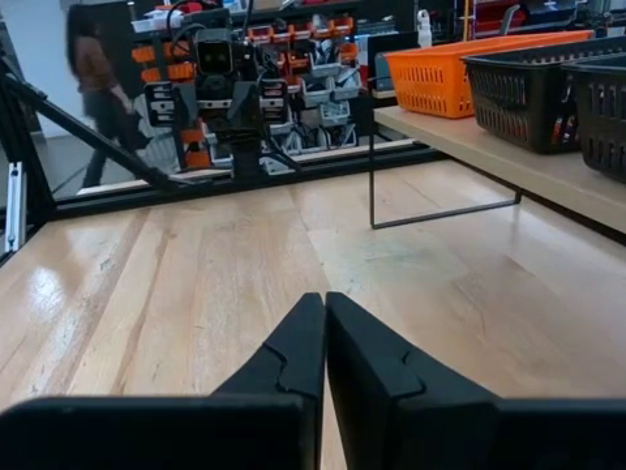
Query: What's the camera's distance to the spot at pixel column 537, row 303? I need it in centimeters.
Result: 38.0
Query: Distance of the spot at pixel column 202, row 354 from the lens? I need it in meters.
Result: 0.351
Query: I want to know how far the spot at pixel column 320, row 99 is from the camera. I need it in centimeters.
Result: 223.4
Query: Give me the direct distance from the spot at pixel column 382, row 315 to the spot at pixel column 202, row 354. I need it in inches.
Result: 6.4
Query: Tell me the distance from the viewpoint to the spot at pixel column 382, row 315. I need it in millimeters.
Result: 384
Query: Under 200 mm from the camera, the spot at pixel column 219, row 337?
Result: no
